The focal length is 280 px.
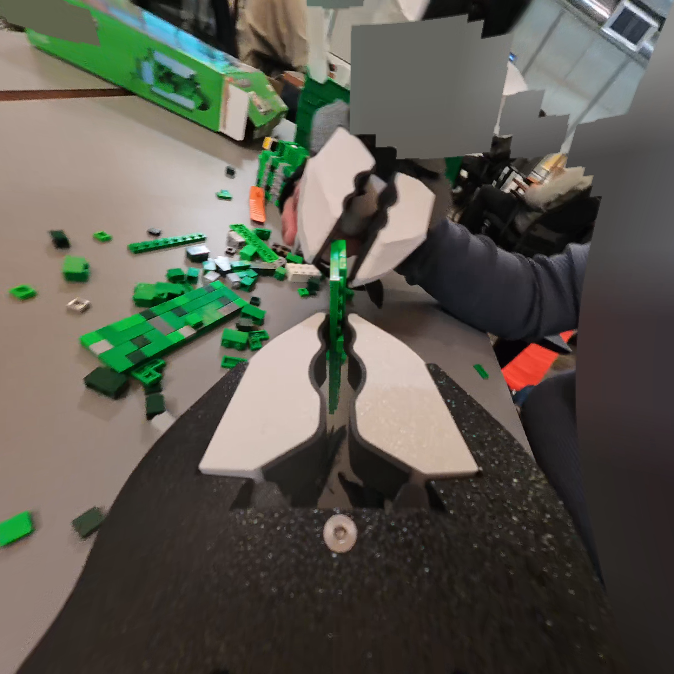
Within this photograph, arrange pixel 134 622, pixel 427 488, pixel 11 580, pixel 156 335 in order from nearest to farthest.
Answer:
pixel 134 622
pixel 427 488
pixel 11 580
pixel 156 335

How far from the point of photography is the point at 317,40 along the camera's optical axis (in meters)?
0.38

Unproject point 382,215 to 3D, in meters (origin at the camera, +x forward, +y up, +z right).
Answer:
(0.145, 0.062, 0.023)

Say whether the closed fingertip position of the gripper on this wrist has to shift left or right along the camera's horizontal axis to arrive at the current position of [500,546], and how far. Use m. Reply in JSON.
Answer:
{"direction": "right", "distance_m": 0.028}

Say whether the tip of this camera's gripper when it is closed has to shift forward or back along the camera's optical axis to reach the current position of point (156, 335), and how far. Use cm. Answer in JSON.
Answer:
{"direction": "forward", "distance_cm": 2.8}

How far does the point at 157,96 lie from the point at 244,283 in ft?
1.38

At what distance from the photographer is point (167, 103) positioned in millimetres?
431

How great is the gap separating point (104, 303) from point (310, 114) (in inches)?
17.53

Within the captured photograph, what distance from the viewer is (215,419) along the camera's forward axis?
0.246 feet

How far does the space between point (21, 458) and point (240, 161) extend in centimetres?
43.1

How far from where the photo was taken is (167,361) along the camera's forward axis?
6.71 inches

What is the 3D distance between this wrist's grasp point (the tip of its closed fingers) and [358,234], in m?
0.09

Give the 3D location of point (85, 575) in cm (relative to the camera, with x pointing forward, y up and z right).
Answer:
(4.7, -4.0, -4.2)

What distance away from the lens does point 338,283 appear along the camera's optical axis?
0.11 m

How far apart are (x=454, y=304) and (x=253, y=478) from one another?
1.057 feet

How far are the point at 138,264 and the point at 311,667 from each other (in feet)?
0.81

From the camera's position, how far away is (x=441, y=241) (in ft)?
0.95

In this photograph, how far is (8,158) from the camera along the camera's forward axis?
23.2 cm

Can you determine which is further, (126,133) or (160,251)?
(126,133)

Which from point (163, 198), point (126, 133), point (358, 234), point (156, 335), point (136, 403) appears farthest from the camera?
point (126, 133)

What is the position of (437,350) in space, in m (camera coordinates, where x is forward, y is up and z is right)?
(0.293, -0.014, 0.105)

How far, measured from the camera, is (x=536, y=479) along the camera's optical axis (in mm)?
62

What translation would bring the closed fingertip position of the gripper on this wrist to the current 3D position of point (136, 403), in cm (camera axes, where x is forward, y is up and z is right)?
(0.5, -4.4, -10.6)

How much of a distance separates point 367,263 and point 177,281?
0.16 m

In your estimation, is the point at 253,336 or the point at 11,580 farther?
the point at 253,336

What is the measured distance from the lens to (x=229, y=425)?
7.3cm

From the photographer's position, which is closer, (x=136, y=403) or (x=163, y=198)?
(x=136, y=403)
